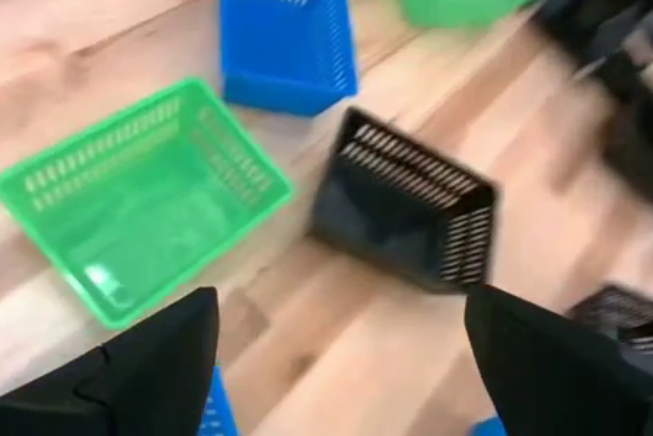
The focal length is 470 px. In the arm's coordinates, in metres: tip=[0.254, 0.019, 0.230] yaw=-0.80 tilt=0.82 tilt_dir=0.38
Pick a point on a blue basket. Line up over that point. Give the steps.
Blue basket: at (286, 31)
Where the gripper would land: (178, 383)
Offset right in the picture ~ 0.070 m
Offset up in the picture ~ 0.331 m
Picture right, in the arm's axes = (cos(yaw), sin(yaw)) = (cos(-0.80), sin(-0.80)) = (0.697, -0.717)
Picture up, in the arm's axes = (-sin(yaw), cos(yaw)) = (0.717, 0.697)
Move = offset right * picture right + offset up * picture up = 0.070 * (0.697, -0.717) + 0.331 * (0.717, 0.697) = (0.286, 0.181) m
New position = tip + move = (0.254, 0.019) + (0.286, 0.181) = (0.540, 0.200) m
Distance to move = sqrt(0.286**2 + 0.181**2) = 0.338 m
Lined up to begin with (within 0.02 m)? 0.338 >= 0.02, so no
